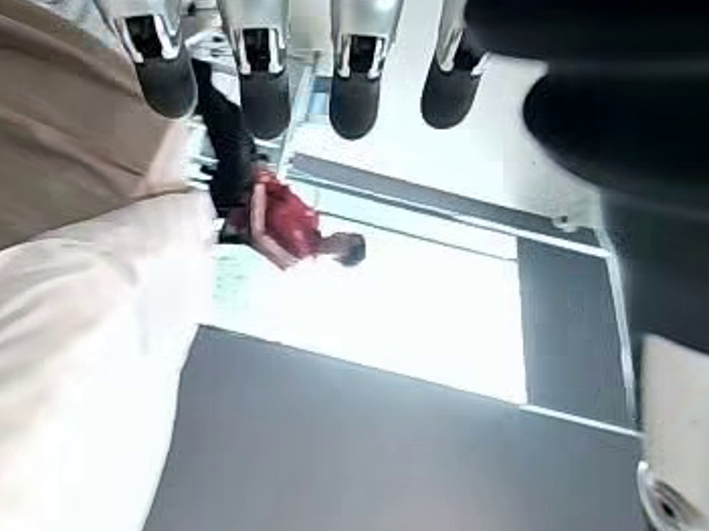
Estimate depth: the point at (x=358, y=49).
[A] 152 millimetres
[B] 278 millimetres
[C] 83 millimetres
A

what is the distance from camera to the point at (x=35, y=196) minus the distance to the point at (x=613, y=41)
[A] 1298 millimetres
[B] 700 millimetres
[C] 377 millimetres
B

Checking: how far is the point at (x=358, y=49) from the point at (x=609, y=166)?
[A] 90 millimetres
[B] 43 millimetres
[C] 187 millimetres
A

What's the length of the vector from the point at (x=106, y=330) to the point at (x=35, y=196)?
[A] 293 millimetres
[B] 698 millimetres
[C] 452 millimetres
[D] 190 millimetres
D

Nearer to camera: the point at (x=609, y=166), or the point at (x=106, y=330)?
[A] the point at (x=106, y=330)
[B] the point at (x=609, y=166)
B

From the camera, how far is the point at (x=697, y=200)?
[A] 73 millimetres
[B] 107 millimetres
A

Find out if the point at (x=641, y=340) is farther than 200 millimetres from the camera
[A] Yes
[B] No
B

